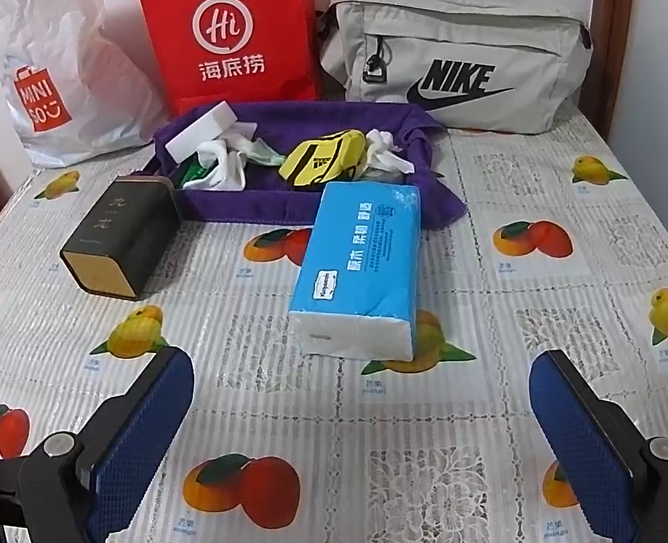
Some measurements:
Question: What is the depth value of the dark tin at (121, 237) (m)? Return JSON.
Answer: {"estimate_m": 0.388}

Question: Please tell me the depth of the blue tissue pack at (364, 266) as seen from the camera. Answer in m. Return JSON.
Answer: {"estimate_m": 0.337}

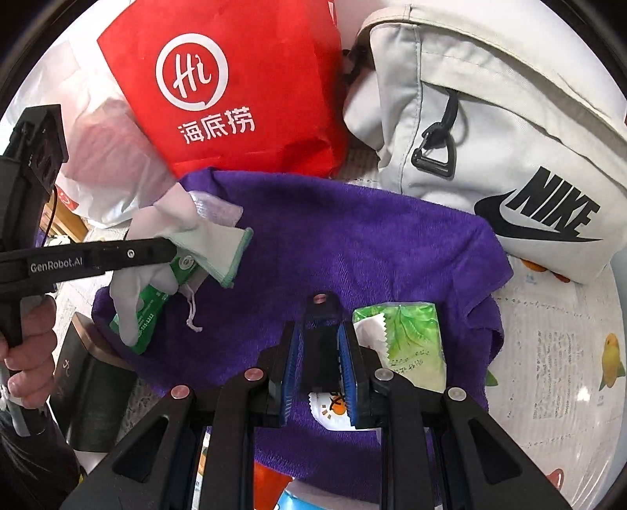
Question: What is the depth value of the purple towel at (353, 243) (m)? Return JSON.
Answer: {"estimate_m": 0.200}

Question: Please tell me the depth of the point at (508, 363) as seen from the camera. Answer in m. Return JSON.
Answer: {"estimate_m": 0.132}

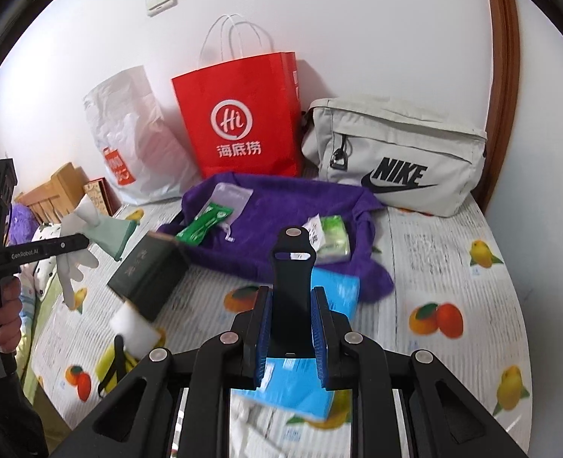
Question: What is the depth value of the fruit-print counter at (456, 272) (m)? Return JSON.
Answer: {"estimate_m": 0.280}

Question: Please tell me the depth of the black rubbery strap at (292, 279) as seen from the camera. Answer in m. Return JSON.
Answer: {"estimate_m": 0.116}

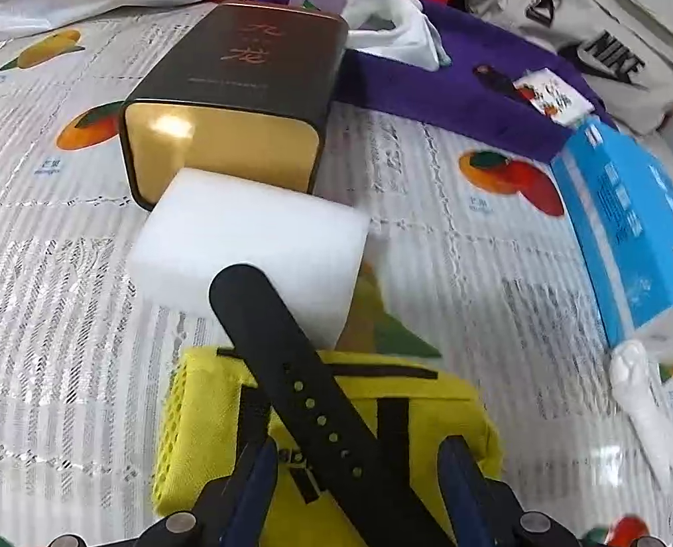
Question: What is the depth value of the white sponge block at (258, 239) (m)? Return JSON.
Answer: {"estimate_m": 0.139}

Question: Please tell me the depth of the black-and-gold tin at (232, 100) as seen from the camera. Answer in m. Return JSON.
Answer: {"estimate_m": 0.133}

